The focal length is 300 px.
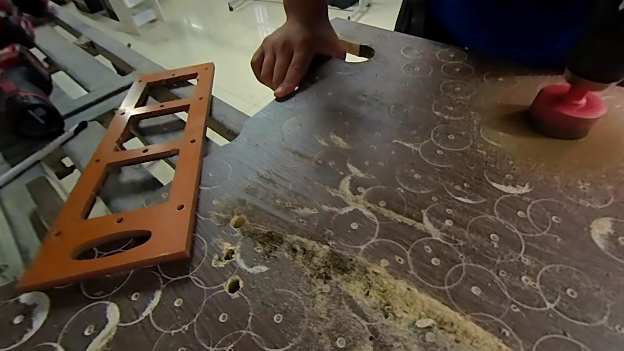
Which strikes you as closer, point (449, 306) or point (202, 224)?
point (449, 306)

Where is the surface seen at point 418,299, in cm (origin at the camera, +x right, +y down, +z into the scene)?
(6.4, 7.4, 17.9)

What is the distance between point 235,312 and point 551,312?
185 millimetres

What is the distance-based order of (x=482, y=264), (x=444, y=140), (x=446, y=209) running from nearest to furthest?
(x=482, y=264) < (x=446, y=209) < (x=444, y=140)

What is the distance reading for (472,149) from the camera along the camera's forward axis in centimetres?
26.0

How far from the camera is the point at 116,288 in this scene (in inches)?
7.82

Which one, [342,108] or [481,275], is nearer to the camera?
[481,275]

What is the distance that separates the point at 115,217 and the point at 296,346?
0.16 metres

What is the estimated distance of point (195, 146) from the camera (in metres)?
0.28

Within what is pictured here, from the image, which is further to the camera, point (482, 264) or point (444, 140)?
point (444, 140)

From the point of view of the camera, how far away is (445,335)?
167mm

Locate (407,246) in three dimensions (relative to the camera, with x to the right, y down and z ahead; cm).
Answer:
(6.5, 4.9, 20.4)

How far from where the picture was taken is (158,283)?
19.9 cm

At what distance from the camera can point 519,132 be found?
0.889 ft

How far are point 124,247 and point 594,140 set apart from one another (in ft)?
1.29

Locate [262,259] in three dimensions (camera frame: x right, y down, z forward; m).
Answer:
(-0.034, 0.058, 0.205)

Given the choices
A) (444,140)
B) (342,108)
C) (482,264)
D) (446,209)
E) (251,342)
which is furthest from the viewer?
(342,108)

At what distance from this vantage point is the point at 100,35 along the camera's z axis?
1.897 feet

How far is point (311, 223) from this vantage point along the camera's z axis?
0.22 meters

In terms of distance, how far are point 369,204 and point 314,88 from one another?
0.572 ft

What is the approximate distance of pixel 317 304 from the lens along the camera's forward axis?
18.3 centimetres

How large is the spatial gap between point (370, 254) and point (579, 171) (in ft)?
0.60

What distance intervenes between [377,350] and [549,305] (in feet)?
0.34
